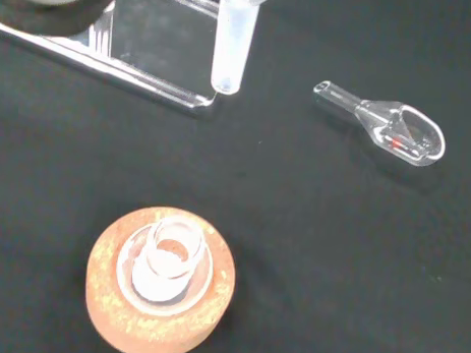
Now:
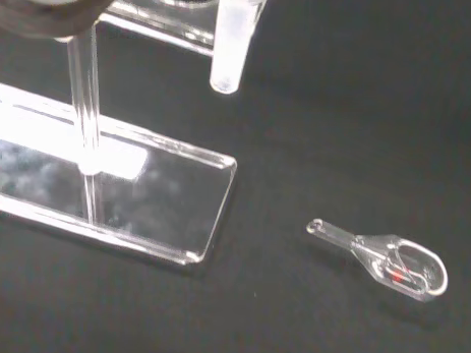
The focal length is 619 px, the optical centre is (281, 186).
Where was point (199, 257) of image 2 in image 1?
[209, 102]
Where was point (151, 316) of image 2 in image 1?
[158, 149]
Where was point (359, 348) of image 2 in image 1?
[356, 200]
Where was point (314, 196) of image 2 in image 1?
[322, 62]
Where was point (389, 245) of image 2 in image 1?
[392, 110]
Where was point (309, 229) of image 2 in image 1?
[316, 89]
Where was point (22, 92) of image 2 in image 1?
out of view
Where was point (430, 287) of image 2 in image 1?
[428, 153]
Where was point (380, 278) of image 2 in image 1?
[380, 142]
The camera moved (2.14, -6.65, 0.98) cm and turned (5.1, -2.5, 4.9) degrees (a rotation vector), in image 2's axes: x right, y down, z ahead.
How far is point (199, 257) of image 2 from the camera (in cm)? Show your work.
Match in image 1: (209, 102)
Lens distortion: small
With the camera's turn undone = (209, 102) rotated by (-5.1, 2.5, -4.9) degrees = (232, 163)
Shift in y = 163 − 257 = -94 px
Pixels from centre = 163 − 186 = -23 px
Depth = (focal length × move down − pixels from centre × move ahead) / shift = (619 × (-6.65) − (-23) × 0.98) / (-94) = (-4116.35 − (-22.54)) / (-94) = -4093.81 / (-94) = 43.6 cm
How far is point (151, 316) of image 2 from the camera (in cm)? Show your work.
Match in image 1: (158, 149)
Lens distortion: small
With the camera's turn undone = (158, 149) rotated by (-5.1, 2.5, -4.9) degrees = (186, 214)
Shift in y = 214 − 316 = -102 px
Pixels from centre = 214 − 186 = 28 px
Depth = (focal length × move down − pixels from centre × move ahead) / shift = (619 × (-6.65) − 28 × 0.98) / (-102) = (-4116.35 − 27.44) / (-102) = -4143.79 / (-102) = 40.6 cm
